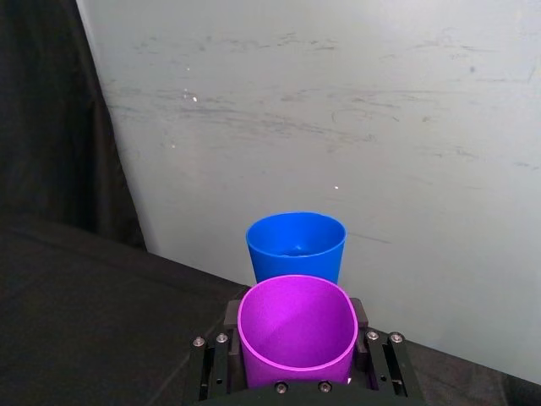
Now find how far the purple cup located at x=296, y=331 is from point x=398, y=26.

Just about 0.464 metres.

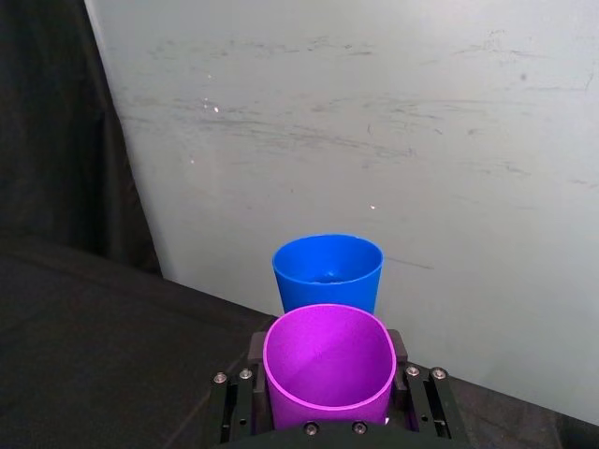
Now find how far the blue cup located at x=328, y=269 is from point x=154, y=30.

Just about 0.677 metres.

